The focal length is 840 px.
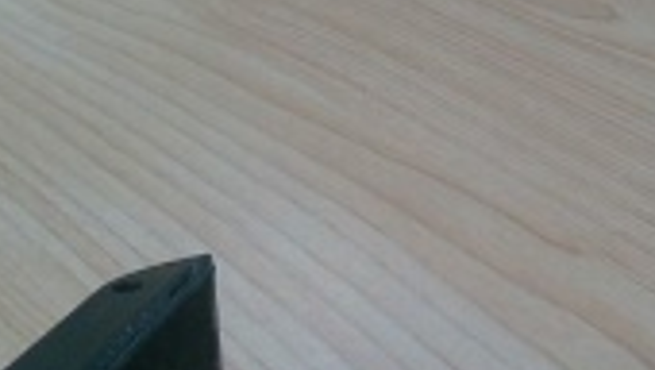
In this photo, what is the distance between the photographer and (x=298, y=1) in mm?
261

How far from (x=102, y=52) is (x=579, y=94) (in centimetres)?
12.9

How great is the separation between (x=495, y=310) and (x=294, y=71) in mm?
96

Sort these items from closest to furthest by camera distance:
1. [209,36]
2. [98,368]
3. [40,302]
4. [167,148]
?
1. [98,368]
2. [40,302]
3. [167,148]
4. [209,36]

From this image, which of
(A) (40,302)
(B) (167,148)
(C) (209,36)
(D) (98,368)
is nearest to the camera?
(D) (98,368)

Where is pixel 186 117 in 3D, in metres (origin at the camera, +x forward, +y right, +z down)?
(0.219, -0.034, -0.016)

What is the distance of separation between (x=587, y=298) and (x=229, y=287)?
74mm

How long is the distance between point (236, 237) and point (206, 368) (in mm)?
90

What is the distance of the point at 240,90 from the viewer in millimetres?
227

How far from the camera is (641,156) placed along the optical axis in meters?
0.204

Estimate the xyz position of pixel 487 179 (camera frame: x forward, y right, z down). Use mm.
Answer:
(198, 38, -1)

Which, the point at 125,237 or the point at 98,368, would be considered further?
the point at 125,237

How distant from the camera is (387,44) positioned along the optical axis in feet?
0.797

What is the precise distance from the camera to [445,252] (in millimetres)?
181

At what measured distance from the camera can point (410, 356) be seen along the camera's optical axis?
0.160 meters

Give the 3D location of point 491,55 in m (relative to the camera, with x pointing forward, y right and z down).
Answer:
(0.238, 0.047, -0.036)

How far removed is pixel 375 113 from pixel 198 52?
0.181ft

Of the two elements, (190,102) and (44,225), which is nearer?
(44,225)

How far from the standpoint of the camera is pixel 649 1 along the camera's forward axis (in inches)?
10.27

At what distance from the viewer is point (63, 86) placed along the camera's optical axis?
230mm

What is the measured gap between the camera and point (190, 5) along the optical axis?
259mm

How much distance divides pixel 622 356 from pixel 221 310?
80 mm

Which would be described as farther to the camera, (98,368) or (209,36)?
(209,36)
